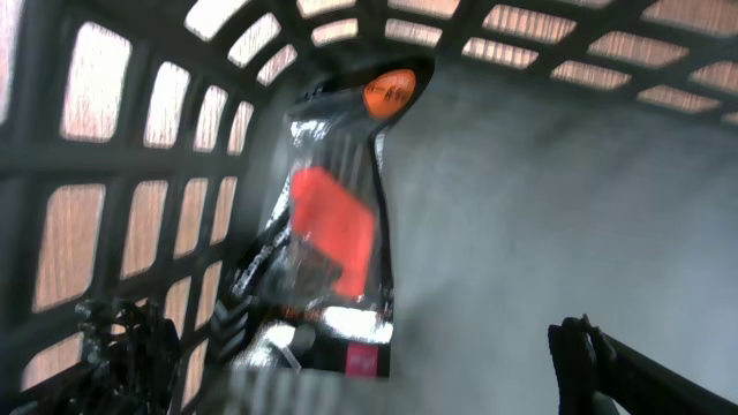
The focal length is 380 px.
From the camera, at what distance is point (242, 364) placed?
0.559 ft

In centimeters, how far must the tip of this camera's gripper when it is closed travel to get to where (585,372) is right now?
5.0

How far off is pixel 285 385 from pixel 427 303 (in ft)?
0.26

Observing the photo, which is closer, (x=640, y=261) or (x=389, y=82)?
(x=389, y=82)

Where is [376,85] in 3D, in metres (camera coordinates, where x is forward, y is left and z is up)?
(0.150, -0.002, 0.049)

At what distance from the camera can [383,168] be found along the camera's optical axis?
0.17 metres

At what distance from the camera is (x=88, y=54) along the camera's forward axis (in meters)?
0.19

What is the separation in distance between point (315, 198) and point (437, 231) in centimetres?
5.9

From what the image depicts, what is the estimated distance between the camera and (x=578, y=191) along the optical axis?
0.17 meters

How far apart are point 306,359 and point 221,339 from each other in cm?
3.9

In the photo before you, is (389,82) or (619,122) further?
(619,122)

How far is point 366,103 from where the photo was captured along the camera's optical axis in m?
0.15

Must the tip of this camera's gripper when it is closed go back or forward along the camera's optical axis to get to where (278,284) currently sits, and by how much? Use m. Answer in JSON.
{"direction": "forward", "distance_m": 0.068}

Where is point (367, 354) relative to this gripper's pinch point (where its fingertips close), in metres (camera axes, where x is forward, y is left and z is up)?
(0.077, 0.000, -0.034)

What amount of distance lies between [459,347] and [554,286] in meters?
0.05

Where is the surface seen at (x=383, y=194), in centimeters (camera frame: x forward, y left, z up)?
(17.1, -0.6, 0.6)

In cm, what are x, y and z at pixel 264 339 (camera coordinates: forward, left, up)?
(16.8, 4.8, -5.9)

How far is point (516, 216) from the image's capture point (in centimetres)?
17.5

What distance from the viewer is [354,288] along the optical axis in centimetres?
16.7

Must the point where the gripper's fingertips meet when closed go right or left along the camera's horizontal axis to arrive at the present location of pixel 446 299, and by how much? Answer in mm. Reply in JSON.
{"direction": "right", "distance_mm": 37}

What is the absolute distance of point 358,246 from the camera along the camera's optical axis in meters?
0.16

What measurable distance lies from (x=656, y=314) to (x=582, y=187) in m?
0.08

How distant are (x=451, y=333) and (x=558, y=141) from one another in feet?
0.34

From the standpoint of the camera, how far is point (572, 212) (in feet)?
0.58
